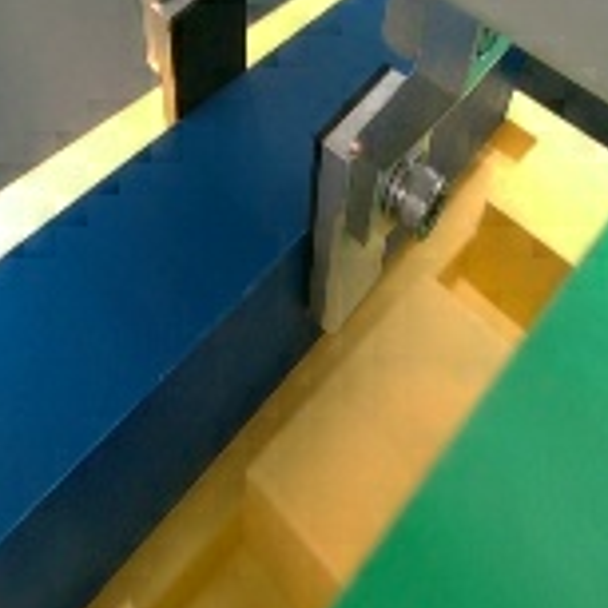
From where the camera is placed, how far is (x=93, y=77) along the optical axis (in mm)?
296

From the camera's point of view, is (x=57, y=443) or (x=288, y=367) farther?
(x=288, y=367)

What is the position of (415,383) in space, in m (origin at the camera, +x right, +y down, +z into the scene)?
(0.027, 0.015, 0.156)

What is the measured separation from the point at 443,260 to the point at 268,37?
9.0 centimetres

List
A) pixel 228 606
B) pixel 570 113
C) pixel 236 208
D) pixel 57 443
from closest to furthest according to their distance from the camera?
pixel 57 443 → pixel 236 208 → pixel 228 606 → pixel 570 113

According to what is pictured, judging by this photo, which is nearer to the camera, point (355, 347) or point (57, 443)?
point (57, 443)

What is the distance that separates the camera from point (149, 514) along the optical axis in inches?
4.74

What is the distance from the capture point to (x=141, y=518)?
118 mm

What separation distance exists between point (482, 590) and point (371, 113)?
6.3 cm

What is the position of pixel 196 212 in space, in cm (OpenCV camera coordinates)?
(-2.1, -1.4, 12.3)

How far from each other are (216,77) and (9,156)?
6.22 inches

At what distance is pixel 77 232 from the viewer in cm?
11.6

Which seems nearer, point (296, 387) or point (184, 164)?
point (184, 164)

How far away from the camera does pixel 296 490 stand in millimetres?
136

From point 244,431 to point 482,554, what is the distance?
6.0cm

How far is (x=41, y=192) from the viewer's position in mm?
174

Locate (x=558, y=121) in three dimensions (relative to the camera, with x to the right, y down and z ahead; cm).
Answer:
(8.4, -4.6, 22.0)

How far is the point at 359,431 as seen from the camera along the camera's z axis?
0.481 ft

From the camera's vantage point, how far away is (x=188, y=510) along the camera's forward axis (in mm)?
133

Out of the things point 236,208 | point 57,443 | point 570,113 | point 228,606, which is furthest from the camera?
point 570,113

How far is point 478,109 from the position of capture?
7.38 inches

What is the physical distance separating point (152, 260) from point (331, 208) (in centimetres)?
3.4

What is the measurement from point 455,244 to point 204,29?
94 mm
